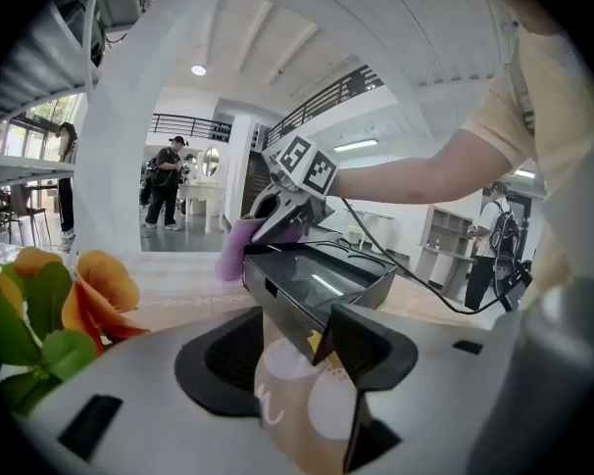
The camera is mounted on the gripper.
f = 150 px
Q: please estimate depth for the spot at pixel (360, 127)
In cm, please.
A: 246.2 centimeters from the camera.
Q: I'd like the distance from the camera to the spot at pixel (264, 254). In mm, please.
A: About 279 millimeters from the camera.
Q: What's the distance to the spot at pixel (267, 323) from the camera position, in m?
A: Approximately 0.191 meters.
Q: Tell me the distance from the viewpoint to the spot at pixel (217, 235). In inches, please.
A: Roughly 88.3 inches from the viewpoint.
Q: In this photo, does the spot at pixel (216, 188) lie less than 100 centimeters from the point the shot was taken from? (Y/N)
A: N
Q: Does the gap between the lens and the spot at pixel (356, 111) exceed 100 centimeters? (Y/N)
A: Y
